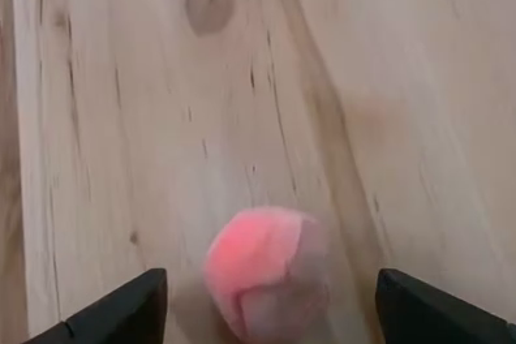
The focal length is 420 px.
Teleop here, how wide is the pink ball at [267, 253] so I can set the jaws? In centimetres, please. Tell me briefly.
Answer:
The pink ball at [267, 253]: about 2.7 centimeters.
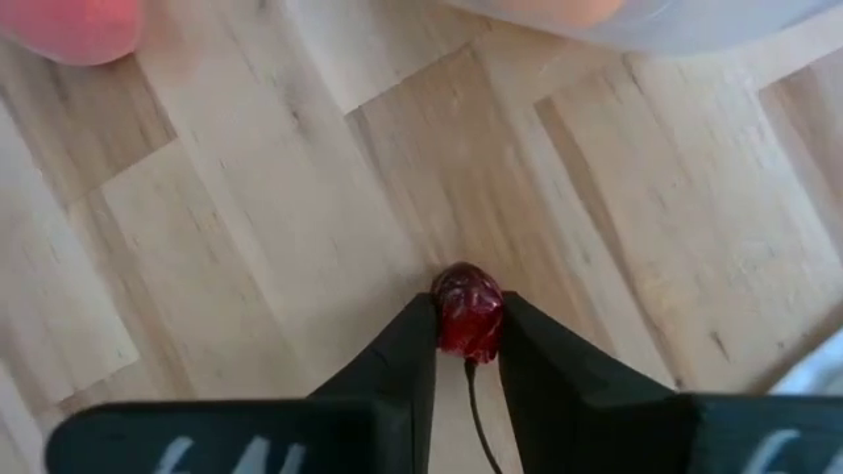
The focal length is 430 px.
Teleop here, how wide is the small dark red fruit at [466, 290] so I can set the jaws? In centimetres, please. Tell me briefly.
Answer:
The small dark red fruit at [466, 290]: about 1.4 centimeters.
